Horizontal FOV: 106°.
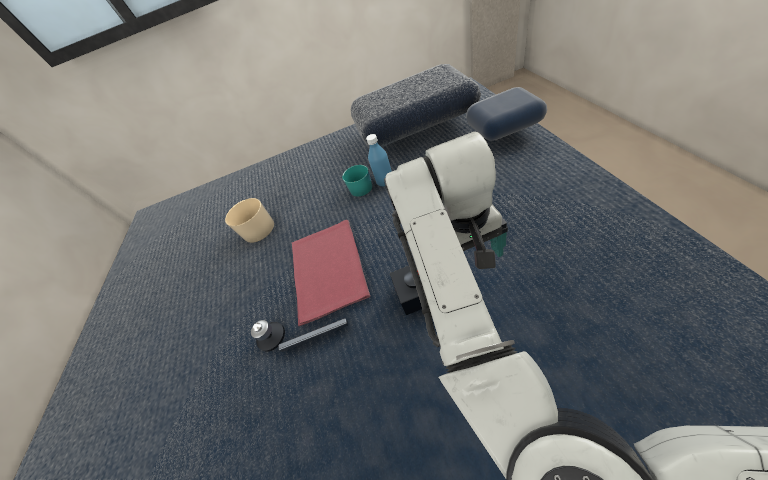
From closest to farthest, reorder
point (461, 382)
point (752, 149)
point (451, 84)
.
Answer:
point (461, 382)
point (451, 84)
point (752, 149)

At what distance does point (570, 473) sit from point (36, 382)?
2.70 metres

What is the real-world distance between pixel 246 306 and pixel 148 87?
7.123 feet

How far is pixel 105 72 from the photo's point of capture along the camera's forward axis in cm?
194.0

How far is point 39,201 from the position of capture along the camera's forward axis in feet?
6.80

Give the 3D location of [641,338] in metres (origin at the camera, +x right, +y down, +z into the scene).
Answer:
(0.492, 0.188, 0.554)

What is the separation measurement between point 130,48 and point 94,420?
225.5cm

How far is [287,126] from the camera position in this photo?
2.51 m

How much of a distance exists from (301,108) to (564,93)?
7.016 feet

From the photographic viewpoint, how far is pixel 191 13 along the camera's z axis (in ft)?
6.09

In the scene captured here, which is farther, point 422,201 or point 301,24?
point 301,24

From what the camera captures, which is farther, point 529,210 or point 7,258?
point 7,258

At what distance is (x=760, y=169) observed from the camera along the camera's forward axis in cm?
140.0

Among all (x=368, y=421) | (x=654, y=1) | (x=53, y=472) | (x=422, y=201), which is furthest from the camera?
(x=654, y=1)

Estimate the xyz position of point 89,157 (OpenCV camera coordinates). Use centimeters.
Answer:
(-229.6, -64.3, 226.1)

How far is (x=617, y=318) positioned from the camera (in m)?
0.58

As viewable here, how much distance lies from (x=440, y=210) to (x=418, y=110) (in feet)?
2.59

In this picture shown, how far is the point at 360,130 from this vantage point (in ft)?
3.45

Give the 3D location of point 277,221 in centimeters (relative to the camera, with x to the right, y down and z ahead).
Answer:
(-38.8, -6.7, 105.5)

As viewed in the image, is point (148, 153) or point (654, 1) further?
point (148, 153)

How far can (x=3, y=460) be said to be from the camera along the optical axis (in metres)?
1.46

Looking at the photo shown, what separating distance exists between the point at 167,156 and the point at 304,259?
2.30m

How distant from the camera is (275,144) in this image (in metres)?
2.59
